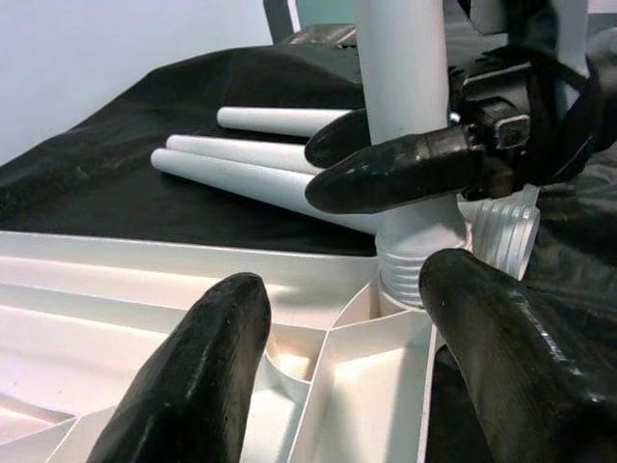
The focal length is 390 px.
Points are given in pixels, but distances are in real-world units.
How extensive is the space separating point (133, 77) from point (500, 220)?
0.638 meters

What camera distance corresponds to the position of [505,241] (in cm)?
22.7

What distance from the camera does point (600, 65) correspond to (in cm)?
15.4

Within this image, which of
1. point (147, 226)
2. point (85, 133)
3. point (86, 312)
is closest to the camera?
point (86, 312)

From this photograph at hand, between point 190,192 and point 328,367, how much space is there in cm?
25.0

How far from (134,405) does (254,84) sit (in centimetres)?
50.6

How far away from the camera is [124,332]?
25.4cm

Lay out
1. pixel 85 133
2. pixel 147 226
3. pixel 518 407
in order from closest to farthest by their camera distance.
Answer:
pixel 518 407 → pixel 147 226 → pixel 85 133

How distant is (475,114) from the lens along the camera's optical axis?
0.155 metres

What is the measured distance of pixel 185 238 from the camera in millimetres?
319

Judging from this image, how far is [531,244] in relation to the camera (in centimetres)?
23.4

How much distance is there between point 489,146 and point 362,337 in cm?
10.4

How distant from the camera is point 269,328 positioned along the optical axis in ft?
0.344

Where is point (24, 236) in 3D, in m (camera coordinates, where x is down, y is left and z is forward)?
(0.005, 0.251, 0.335)

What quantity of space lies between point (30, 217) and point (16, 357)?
22.0cm

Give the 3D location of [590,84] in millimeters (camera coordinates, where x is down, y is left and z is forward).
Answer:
(-58, -110, 153)

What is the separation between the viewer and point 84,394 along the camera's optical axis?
22.0 centimetres

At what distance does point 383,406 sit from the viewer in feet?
0.569

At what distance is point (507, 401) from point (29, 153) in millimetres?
622

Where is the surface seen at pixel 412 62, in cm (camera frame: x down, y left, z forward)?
(-6.5, -3.8, 15.0)

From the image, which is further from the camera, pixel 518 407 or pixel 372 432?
pixel 372 432

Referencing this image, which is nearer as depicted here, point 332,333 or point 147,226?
point 332,333

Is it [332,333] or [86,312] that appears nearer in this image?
[332,333]
